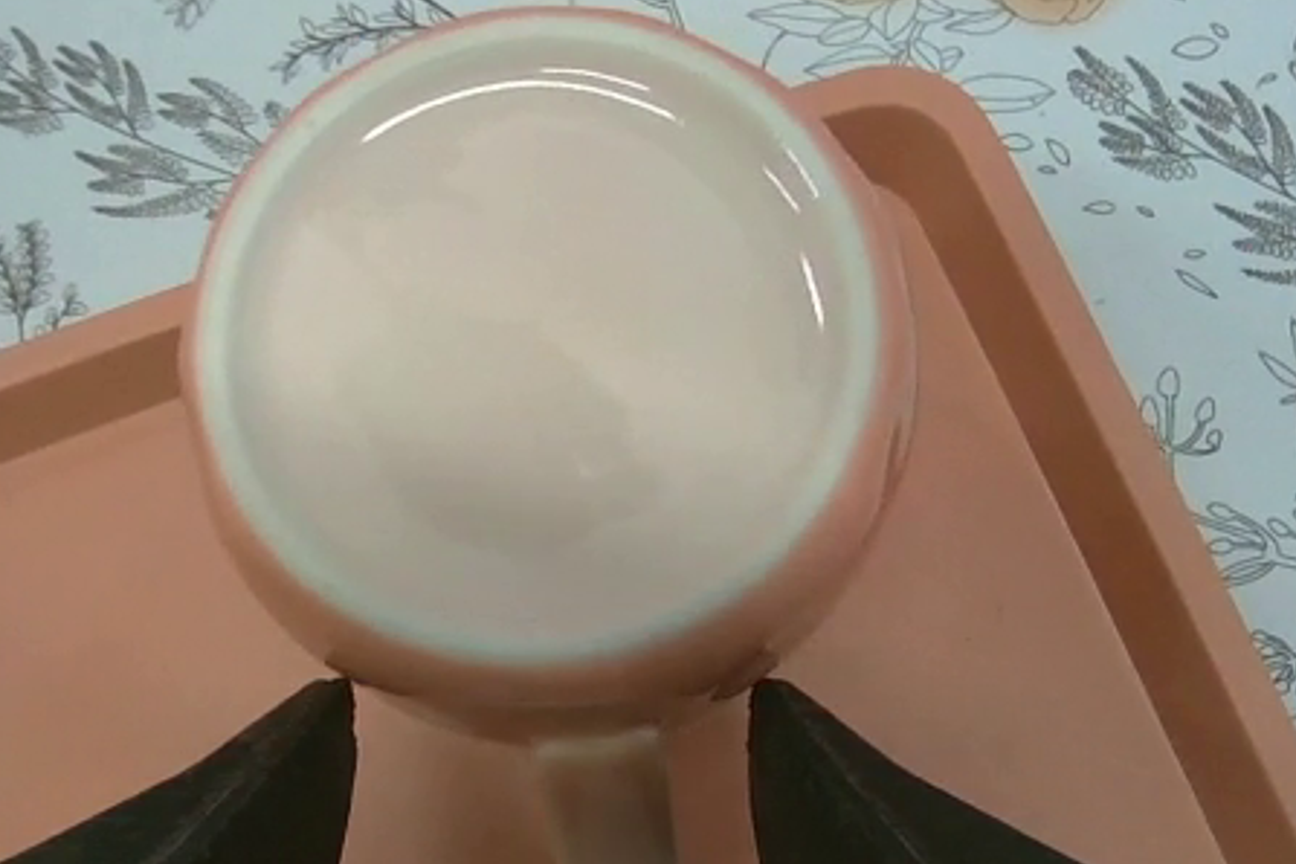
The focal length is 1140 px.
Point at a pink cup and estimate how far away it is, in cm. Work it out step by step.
Pixel: (546, 340)
Endpoints: (183, 348), (834, 595)
Apparent size = √((834 − 183)² + (595 − 348)²) = 696 px
Real size ≈ 7.4 cm
Depth = focal length × real size ÷ apparent size = 1140 × 7.4 ÷ 696 = 12.1 cm
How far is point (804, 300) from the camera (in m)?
0.12
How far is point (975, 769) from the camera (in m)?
0.20
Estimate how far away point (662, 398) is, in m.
0.12
